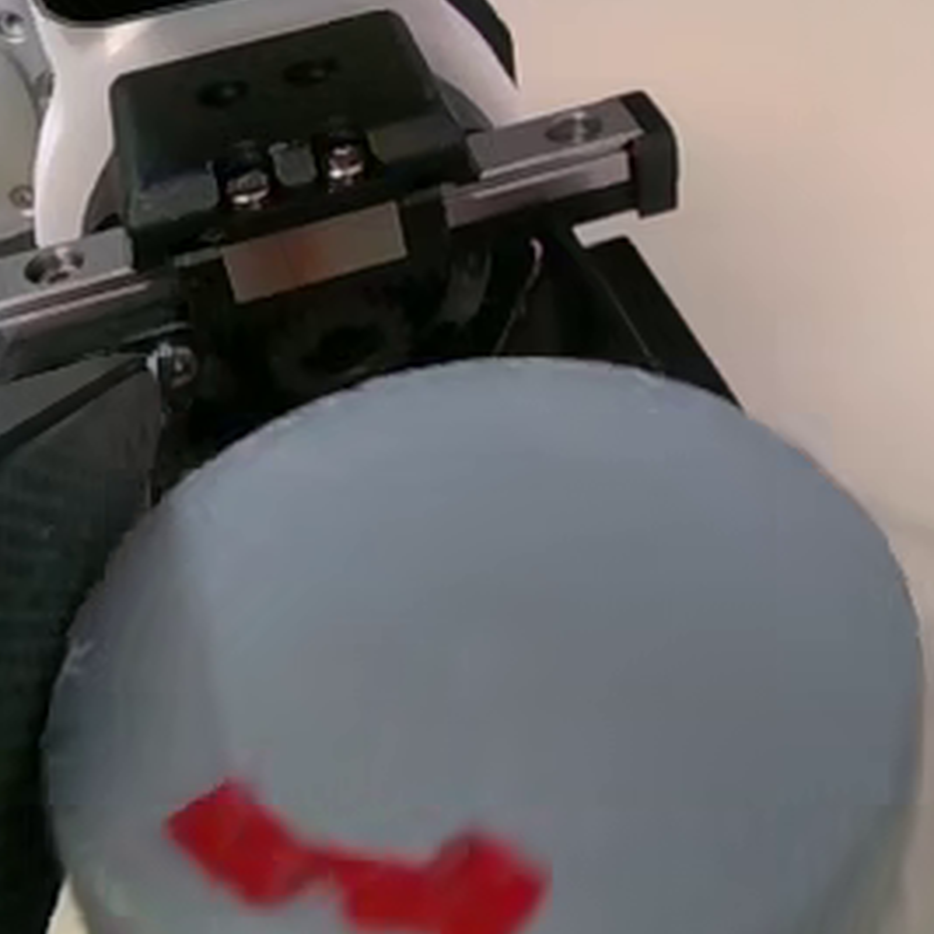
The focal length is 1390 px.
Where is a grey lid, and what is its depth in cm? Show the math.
Location: (547, 606)
Edge pixels: (51, 777), (916, 712)
Size in the image = sqrt((916 - 51)^2 + (777 - 712)^2) = 867 px
Actual size ≈ 4.5 cm
Depth = focal length * actual size / size in the image = 1390 * 4.5 / 867 = 7.2 cm
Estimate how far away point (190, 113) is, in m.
0.147
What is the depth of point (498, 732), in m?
0.072
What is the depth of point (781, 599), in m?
0.079
